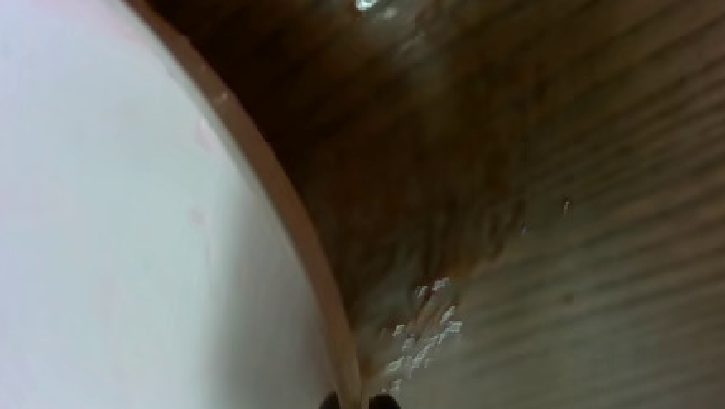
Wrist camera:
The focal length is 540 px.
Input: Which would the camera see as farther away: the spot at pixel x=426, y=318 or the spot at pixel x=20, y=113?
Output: spot at pixel x=426, y=318
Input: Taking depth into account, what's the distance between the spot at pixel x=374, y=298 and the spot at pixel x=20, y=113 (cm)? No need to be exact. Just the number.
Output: 12
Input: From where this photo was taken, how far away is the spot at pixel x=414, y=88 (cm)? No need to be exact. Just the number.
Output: 16
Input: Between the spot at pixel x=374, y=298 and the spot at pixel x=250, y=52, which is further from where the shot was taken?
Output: spot at pixel x=374, y=298
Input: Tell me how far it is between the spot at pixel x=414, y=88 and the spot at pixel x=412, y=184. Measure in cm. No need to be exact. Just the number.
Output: 3
